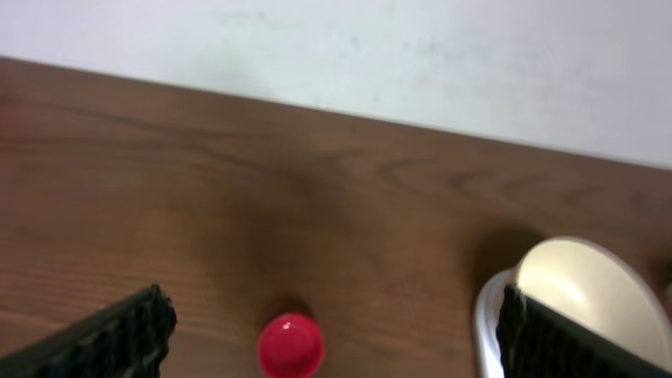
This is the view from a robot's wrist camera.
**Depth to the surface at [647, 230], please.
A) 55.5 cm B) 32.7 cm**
A) 55.5 cm

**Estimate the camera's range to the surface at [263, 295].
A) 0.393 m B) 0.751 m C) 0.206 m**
A) 0.393 m

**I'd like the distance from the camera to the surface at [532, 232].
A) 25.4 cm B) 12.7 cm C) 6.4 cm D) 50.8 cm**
D) 50.8 cm

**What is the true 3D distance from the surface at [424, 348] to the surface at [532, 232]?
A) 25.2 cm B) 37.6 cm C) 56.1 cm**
A) 25.2 cm

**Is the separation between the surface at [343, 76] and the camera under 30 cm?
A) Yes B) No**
B) No

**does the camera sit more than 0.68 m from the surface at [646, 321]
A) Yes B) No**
B) No

